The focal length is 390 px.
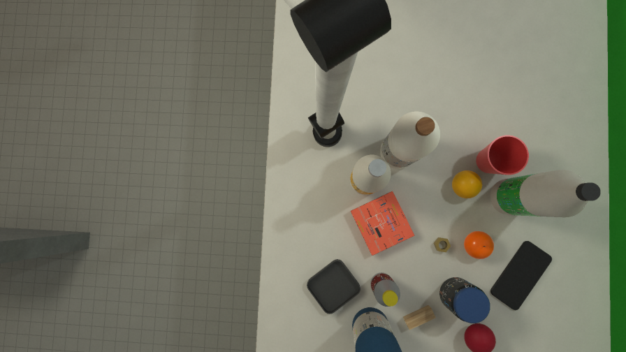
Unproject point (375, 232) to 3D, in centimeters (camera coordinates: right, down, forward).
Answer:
(14.9, 13.4, 93.7)

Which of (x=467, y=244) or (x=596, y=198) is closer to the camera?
(x=596, y=198)

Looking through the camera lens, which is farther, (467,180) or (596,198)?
(467,180)

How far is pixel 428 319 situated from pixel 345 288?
20.4 cm

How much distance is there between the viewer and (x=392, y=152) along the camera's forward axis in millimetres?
814

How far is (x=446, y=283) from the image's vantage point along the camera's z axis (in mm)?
925

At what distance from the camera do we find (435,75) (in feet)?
3.24

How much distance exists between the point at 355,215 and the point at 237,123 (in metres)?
0.94

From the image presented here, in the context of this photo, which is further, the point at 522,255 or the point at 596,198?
the point at 522,255

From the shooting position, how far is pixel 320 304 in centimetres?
94.1

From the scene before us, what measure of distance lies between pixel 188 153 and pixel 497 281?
1306 mm

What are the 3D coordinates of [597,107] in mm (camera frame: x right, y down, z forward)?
(693, -167, 958)

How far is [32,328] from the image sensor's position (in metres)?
1.70

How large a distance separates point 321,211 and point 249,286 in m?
0.83

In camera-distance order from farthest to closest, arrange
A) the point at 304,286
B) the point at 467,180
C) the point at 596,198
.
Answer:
the point at 304,286 > the point at 467,180 > the point at 596,198

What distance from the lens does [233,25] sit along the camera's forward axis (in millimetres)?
1754

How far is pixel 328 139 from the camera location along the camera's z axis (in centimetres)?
95.6

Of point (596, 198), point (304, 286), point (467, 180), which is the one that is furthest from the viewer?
point (304, 286)

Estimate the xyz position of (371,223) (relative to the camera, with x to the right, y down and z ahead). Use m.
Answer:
(0.139, 0.114, 0.939)

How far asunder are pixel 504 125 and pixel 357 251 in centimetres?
47.7

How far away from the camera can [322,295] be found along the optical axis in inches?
37.74

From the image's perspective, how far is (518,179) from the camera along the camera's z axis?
0.84 metres

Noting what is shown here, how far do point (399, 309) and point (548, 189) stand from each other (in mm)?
438
